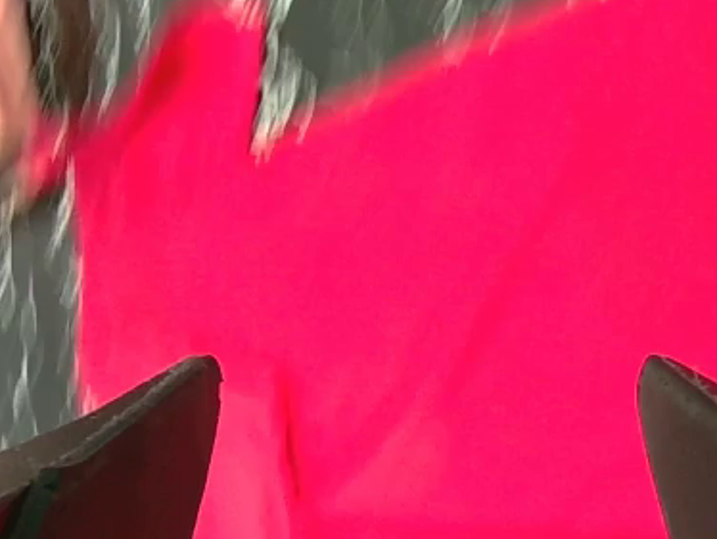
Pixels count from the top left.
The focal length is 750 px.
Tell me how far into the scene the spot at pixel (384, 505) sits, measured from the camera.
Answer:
38.1 centimeters
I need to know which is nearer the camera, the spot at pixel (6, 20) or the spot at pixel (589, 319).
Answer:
The spot at pixel (589, 319)
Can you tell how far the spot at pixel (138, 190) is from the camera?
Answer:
52.7 centimeters
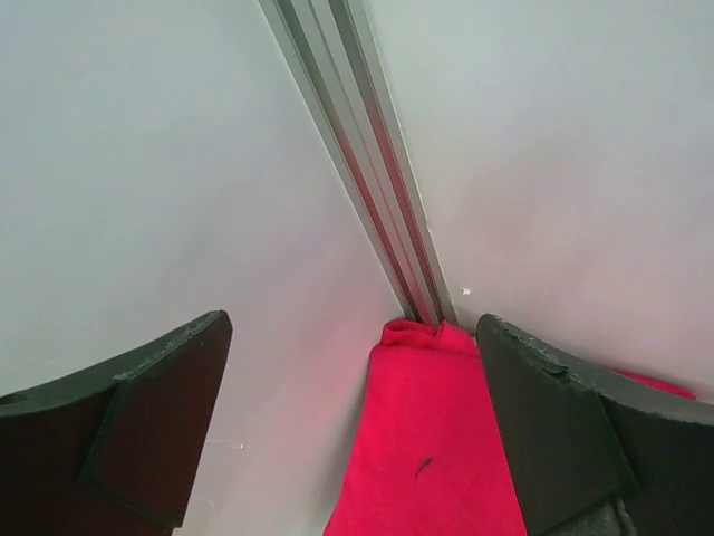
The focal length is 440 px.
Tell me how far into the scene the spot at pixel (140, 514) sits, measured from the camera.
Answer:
9.2 centimeters
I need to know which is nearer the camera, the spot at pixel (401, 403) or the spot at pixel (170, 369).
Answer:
The spot at pixel (170, 369)
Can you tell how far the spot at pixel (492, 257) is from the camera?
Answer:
28.6 centimeters
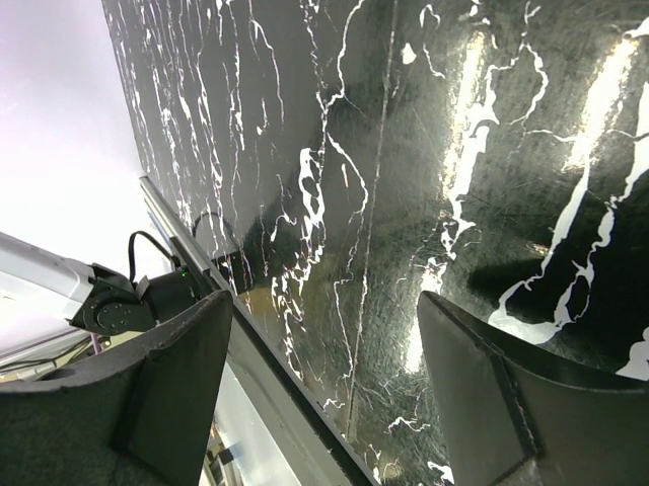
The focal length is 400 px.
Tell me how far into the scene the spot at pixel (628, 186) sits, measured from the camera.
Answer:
9.4 centimeters
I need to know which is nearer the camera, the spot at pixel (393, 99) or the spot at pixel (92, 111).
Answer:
The spot at pixel (393, 99)
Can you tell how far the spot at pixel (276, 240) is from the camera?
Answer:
28.3 centimeters
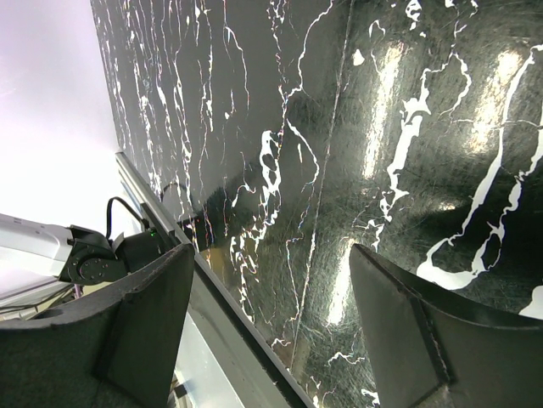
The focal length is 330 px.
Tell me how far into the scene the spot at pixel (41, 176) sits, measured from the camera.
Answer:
67.4 centimeters
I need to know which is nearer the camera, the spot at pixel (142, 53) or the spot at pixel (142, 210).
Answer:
The spot at pixel (142, 53)
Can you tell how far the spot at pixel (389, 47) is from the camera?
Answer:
13.2 centimeters
